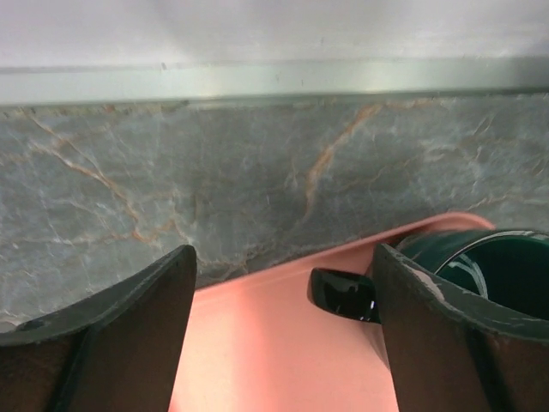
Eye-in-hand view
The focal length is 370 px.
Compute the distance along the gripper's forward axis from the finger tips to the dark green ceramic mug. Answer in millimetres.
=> 9 millimeters
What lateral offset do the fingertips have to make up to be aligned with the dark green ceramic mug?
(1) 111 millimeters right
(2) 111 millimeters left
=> (1) 111 millimeters right
